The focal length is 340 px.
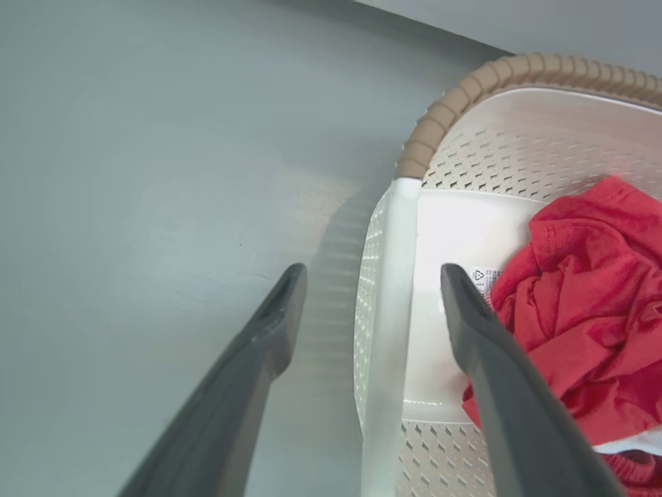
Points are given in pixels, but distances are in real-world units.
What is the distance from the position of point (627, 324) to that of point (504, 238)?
9.4 centimetres

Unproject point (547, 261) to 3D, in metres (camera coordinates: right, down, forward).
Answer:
(0.159, 0.010, 0.228)

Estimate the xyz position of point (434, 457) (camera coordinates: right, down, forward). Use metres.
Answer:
(0.064, 0.129, 0.193)

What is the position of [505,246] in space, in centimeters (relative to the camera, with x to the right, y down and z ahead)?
(13.0, -0.1, 23.7)

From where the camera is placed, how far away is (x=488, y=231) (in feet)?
0.777

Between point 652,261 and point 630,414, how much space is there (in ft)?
0.328

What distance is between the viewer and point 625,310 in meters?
0.180

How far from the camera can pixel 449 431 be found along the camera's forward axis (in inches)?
8.11

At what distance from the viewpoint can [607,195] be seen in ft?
0.641

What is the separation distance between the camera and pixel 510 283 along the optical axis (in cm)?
22.9

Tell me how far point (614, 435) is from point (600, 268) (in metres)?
0.099

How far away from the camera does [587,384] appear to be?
17.9cm

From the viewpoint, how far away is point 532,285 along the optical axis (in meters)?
0.219

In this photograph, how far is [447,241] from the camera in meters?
0.229

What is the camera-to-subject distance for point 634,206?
0.192 meters
